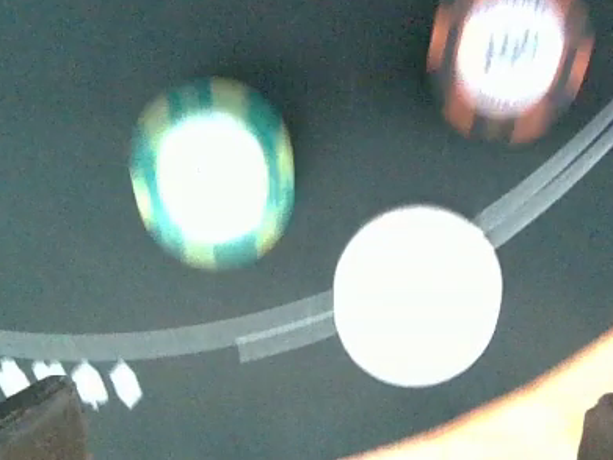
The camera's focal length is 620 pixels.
Two claims: the chip seen at (511, 41) is to the left of the white disc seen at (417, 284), or the chip seen at (511, 41) is to the right of the white disc, from the camera's view. Which direction appears in the true claim: left or right?
right

With pixel x increasing to the right, is the white disc's x-coordinate minus the image centre's x negative or positive?
positive

